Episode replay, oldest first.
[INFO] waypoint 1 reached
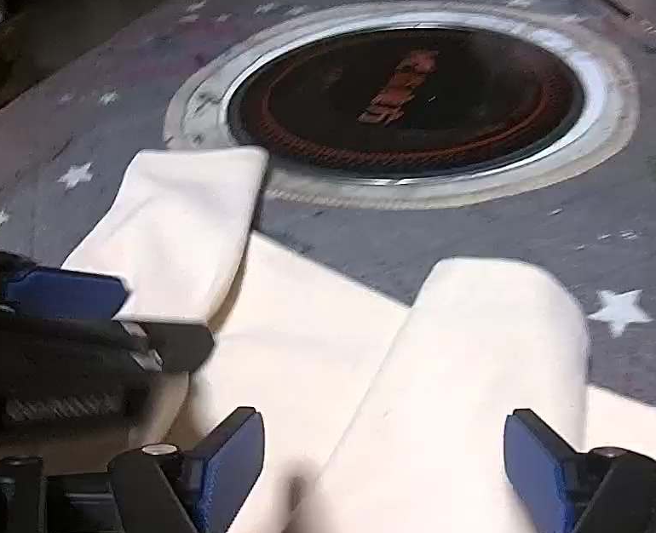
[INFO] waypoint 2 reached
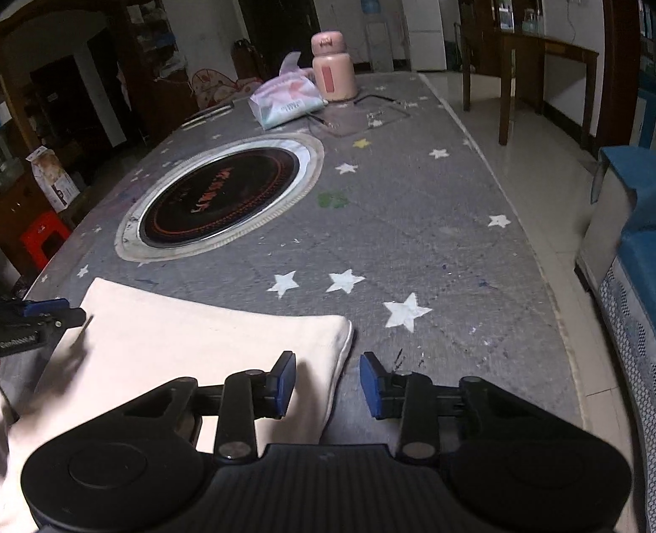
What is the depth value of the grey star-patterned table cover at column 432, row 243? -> 0.232 m
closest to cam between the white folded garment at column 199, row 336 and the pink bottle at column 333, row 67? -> the white folded garment
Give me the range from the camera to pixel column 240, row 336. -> 0.197 m
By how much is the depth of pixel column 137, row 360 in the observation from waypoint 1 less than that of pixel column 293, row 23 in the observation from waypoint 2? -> 3.210 m
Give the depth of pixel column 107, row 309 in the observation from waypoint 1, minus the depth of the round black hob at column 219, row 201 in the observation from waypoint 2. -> -0.122 m
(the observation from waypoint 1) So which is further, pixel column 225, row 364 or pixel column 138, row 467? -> pixel column 225, row 364
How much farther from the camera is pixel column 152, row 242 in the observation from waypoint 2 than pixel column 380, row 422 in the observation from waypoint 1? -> 0.136 m
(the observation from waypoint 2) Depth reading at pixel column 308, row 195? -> 0.318 m
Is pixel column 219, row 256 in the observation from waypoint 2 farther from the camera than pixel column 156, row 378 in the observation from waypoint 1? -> yes
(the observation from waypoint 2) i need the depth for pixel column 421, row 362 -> 0.167 m
